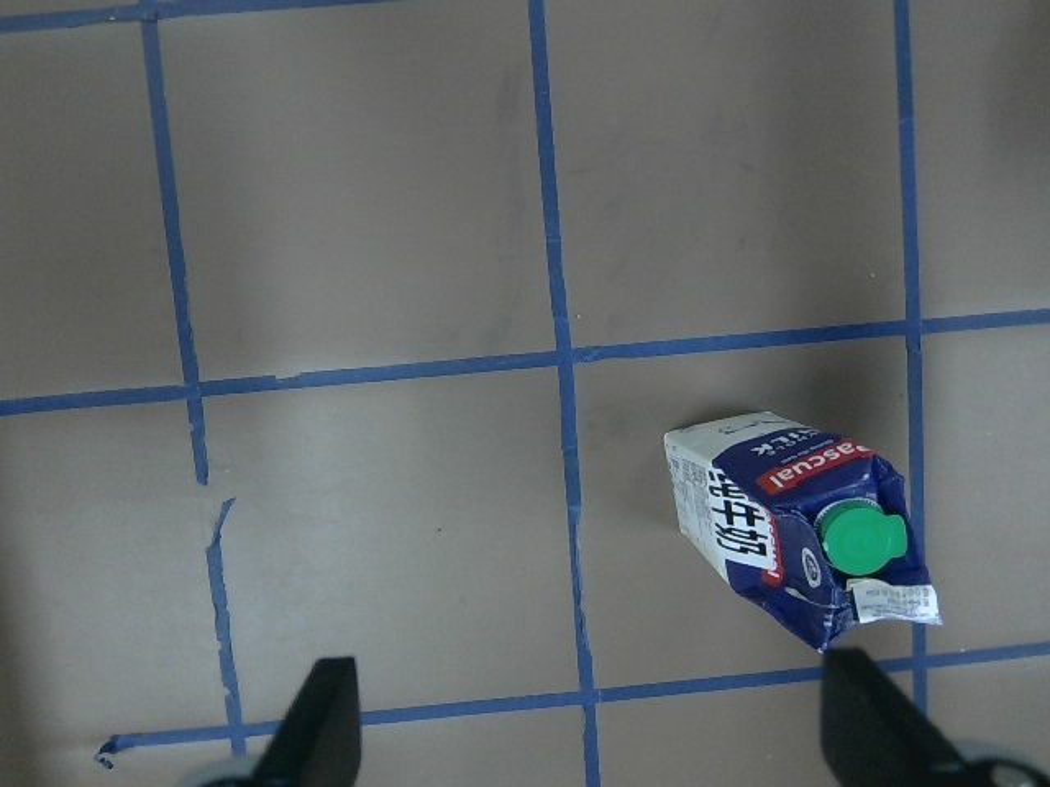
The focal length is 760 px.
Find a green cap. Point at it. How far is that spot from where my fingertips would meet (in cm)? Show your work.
Where the fingertips would meet: pixel (586, 673), depth ~ 16.0 cm
Green cap: pixel (862, 536), depth ~ 32.8 cm
Forward = object depth - fingertip depth = 32.8 - 16.0 = 16.8 cm
Right of the fingertips ~ 13.1 cm
Down from the fingertips ~ 0.4 cm
Straight-line distance = sqrt(forward**2 + right**2 + down**2) = sqrt(16.8**2 + 13.1**2 + 0.4**2) = 21.3 cm
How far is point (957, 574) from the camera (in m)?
0.533
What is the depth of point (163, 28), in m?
0.471
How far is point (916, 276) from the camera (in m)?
0.508
